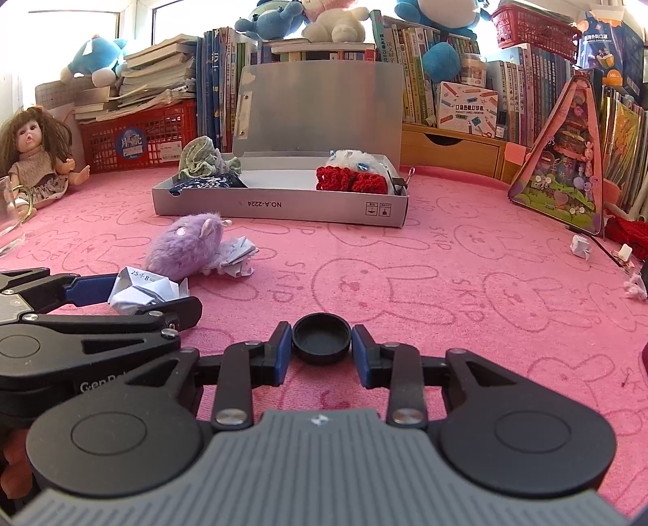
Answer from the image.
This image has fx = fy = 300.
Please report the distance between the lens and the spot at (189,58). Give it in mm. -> 491 mm
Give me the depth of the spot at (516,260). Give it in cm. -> 26.8 cm
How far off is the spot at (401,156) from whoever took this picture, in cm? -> 53.8 cm
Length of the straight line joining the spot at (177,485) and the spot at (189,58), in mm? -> 693 mm
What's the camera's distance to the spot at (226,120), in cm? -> 55.6 cm
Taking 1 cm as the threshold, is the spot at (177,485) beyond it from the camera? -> yes
